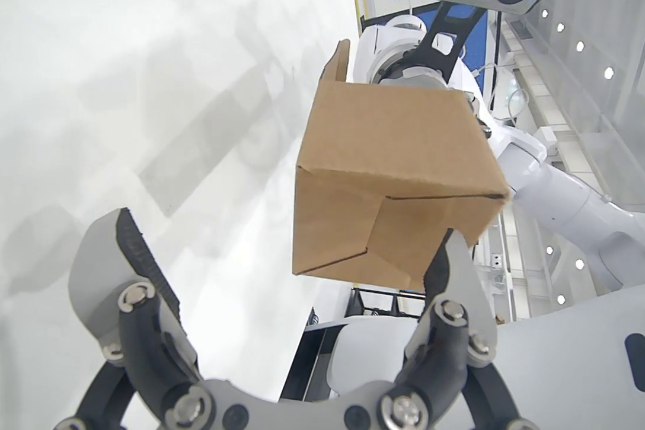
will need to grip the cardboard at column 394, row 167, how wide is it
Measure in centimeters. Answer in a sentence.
Side to side, the width of the cardboard at column 394, row 167 is about 7.8cm.
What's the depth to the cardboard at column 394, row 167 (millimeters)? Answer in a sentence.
Seen from the camera, the cardboard at column 394, row 167 lies at a depth of 104mm.
